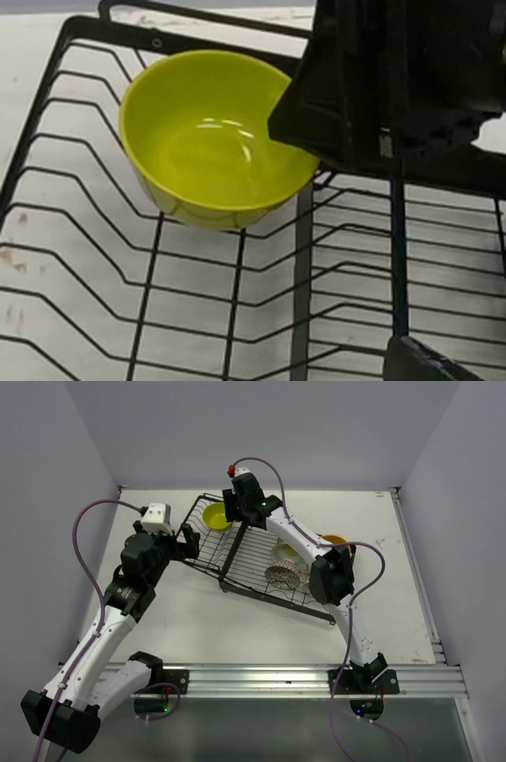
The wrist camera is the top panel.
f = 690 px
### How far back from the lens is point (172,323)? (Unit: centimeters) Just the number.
44.6

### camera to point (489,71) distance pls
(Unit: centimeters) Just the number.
27.0

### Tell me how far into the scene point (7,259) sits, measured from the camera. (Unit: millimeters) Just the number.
449

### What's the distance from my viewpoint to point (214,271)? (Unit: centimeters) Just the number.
47.3

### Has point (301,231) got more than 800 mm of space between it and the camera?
No.

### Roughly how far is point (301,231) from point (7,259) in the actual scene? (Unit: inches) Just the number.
7.9

